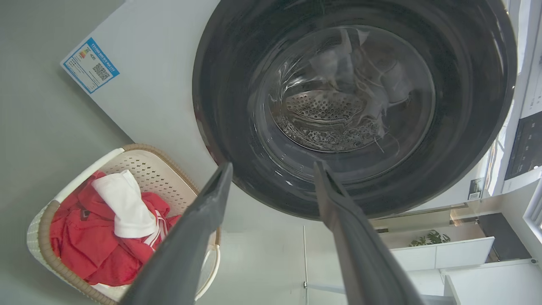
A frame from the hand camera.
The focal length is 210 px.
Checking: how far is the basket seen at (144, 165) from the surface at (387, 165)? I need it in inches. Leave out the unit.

19.1

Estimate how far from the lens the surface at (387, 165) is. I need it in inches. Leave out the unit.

15.6

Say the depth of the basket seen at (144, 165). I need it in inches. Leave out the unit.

16.4

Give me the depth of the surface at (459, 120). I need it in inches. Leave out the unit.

11.3

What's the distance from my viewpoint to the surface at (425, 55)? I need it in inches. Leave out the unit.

10.3

